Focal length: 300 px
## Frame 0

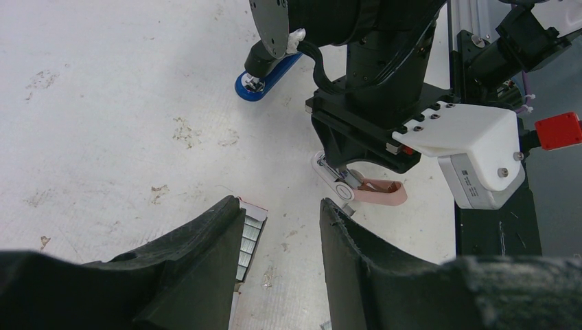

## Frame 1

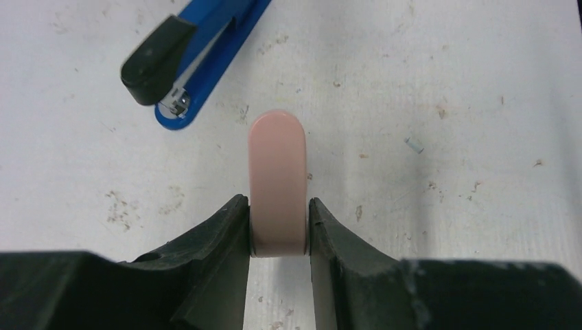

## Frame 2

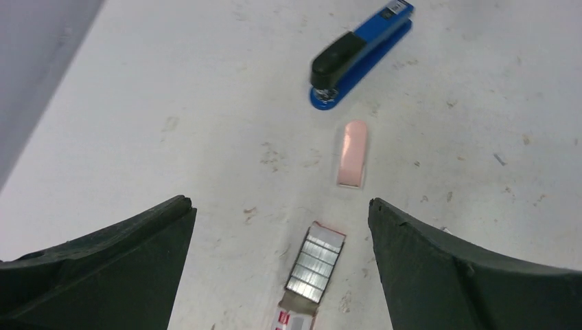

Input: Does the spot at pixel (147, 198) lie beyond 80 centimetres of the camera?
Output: No.
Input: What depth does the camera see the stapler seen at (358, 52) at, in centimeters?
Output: 30 centimetres.
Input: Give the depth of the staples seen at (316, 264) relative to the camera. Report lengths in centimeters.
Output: 30 centimetres.
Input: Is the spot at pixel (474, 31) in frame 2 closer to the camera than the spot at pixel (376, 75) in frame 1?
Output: No.
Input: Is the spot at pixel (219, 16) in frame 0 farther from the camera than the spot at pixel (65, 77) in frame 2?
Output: No.
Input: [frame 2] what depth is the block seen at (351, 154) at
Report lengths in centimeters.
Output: 32 centimetres.
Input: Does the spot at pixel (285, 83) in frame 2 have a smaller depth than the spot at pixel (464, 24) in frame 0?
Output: Yes.
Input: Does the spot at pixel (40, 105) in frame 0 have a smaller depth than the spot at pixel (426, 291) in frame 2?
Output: No.
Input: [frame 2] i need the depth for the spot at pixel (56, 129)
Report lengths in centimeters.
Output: 42 centimetres.
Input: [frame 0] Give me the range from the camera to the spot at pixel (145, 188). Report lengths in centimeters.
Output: 28 centimetres.
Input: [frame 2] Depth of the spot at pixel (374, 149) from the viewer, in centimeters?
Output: 32 centimetres.
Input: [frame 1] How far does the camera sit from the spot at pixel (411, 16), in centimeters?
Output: 24 centimetres.
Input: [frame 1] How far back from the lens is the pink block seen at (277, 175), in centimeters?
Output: 11 centimetres.
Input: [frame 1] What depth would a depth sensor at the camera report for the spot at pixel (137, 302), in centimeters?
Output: 5 centimetres.
